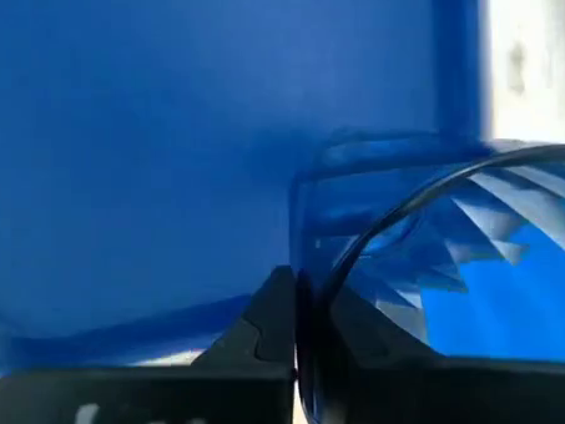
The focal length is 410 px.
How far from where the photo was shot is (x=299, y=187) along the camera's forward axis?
0.853 feet

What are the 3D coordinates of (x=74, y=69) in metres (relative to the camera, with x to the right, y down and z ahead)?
(-0.116, -0.079, 0.215)

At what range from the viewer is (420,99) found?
25.8 cm

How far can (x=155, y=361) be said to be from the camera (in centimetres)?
26.6

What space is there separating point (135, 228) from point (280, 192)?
9.3 centimetres

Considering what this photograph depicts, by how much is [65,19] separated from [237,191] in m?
0.13

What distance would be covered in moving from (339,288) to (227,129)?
172mm

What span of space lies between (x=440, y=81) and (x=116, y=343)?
270 mm

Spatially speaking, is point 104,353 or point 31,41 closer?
point 31,41

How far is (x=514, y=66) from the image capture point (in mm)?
265

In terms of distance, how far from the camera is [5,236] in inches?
9.10

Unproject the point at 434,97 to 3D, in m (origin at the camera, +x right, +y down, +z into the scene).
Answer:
(0.095, -0.072, 0.259)

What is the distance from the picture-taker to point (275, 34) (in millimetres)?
231

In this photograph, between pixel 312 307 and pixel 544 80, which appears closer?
pixel 312 307

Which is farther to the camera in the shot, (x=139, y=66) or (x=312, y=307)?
(x=139, y=66)

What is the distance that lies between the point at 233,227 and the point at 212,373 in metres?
0.23

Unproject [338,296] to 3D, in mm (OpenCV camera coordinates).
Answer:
(11, 17, 84)

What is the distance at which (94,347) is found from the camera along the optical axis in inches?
10.22

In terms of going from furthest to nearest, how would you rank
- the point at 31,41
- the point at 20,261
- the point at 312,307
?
the point at 20,261 > the point at 31,41 > the point at 312,307

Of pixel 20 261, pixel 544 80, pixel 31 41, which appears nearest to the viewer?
pixel 31 41

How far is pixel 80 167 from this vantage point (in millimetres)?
229

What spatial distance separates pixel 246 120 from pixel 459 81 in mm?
132

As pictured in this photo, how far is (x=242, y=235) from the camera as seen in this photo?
259 millimetres
